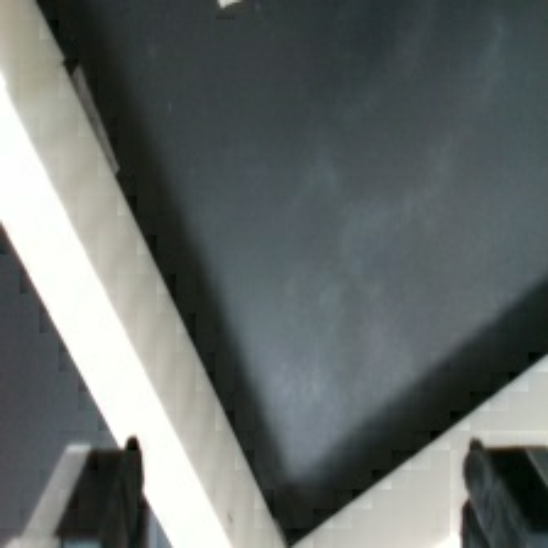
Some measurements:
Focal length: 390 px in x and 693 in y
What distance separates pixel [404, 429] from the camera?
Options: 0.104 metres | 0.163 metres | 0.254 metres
0.163 metres
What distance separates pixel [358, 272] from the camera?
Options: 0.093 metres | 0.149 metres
0.149 metres
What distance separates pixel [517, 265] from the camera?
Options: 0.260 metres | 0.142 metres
0.142 metres
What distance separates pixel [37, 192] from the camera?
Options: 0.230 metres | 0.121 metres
0.121 metres
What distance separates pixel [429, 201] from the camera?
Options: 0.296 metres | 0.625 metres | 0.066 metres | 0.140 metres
0.140 metres
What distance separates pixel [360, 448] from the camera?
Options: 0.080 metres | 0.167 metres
0.167 metres
